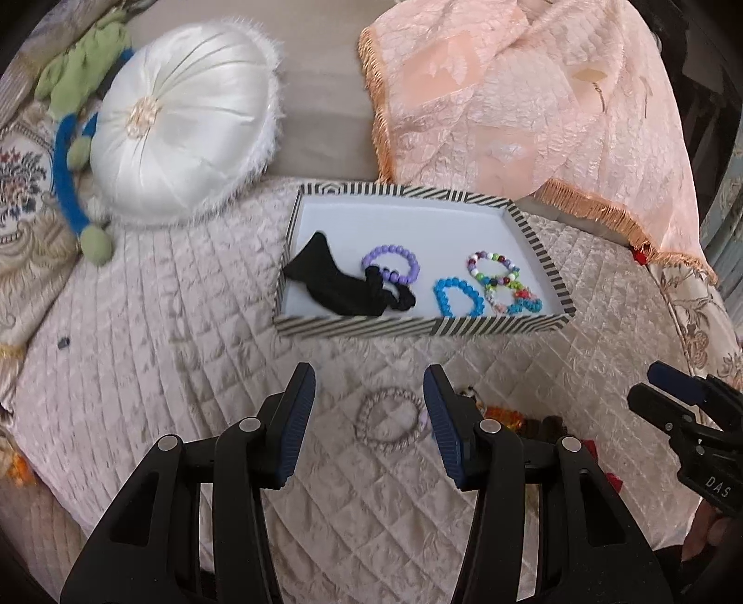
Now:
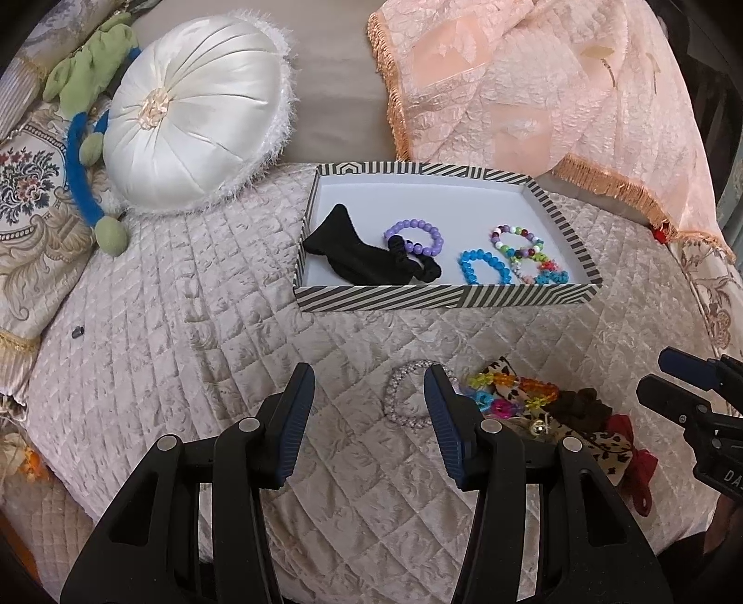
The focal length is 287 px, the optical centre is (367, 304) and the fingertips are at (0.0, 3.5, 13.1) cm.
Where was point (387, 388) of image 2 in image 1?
[360, 414]
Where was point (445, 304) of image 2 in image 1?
[418, 333]
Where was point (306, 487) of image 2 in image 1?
[285, 503]
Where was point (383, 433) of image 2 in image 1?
[356, 455]
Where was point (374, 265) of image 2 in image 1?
[351, 297]
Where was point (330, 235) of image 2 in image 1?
[309, 264]
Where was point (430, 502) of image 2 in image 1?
[399, 518]
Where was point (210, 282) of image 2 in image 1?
[192, 301]
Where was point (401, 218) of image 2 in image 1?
[380, 243]
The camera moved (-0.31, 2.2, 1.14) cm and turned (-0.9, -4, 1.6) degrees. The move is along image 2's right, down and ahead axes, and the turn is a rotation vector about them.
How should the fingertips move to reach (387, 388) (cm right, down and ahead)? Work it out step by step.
Same point in image 1: (360, 414)
Lens distortion: too large to triangulate
Depth ~ 21.4 cm
Right of the camera = (x - centre x) * depth / focal length = (387 - 367) * 21.4 / 287 = 1.5 cm
Down from the camera = (y - centre y) * depth / focal length = (388 - 304) * 21.4 / 287 = 6.3 cm
From the fingertips = (right, down, depth) - fingertips = (1.5, 6.3, 21.4) - (0.0, 3.5, 13.1) = (1.5, 2.8, 8.3) cm
Between the fingers? no
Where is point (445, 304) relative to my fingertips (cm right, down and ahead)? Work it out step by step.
Same point in image 1: (418, 333)
Lens distortion: small
Without the rotation = (418, 333) rotated by (0.9, 4, -1.6) degrees = (440, 327)
Shift in y = 327 - 304 = 23 px
Pixels from centre = 327 - 304 = 23 px
Depth = (focal length * move down - pixels from centre * move ahead) / shift = (287 * 2.2 - 23 * 1.14) / 23 = (631.4 - 26.22) / 23 = 605.18 / 23 = 26.3 cm
Right of the camera ~ 7.3 cm
Down from the camera ~ -0.1 cm
From the fingertips = (right, down, depth) - fingertips = (7.3, -0.1, 26.3) - (0.0, 3.5, 13.1) = (7.3, -3.6, 13.2) cm
Between the fingers? no
